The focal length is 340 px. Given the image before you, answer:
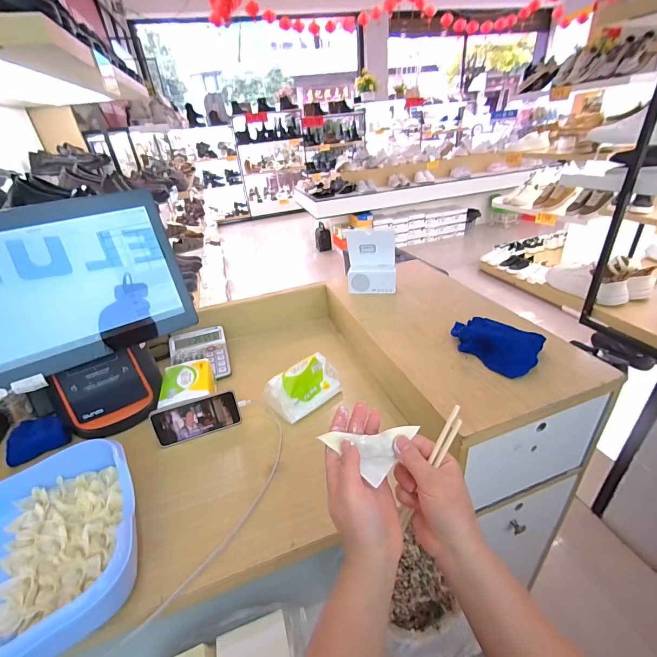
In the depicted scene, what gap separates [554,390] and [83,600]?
651 millimetres

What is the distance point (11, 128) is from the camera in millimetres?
1257

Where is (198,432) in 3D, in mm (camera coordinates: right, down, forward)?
(-238, 191, 626)

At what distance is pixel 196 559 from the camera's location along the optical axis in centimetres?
45.5

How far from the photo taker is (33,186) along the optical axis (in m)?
0.723

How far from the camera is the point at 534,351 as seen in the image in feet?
1.769

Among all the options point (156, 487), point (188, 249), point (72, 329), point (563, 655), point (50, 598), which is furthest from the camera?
point (188, 249)

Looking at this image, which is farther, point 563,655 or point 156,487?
point 156,487

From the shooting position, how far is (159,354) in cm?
82.4

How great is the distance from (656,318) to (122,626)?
1566mm

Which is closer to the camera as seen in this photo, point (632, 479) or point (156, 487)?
point (156, 487)

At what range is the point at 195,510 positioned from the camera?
0.515 metres

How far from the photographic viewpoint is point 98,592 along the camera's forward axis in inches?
14.62

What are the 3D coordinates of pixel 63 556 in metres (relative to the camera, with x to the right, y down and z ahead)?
(-0.341, 0.292, 0.438)

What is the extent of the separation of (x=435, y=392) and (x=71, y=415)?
63.2cm

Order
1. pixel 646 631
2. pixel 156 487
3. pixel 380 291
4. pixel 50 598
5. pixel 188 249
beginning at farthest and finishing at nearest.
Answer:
pixel 188 249 → pixel 646 631 → pixel 380 291 → pixel 156 487 → pixel 50 598

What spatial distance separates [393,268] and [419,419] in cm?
38.1

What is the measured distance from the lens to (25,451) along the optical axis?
0.601 m

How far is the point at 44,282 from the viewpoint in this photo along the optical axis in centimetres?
60.4

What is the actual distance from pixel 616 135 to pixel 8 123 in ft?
6.868

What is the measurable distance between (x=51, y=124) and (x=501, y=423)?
2012mm

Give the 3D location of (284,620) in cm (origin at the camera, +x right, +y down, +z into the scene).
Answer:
(-5.6, 37.2, 43.5)

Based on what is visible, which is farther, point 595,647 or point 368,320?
point 595,647
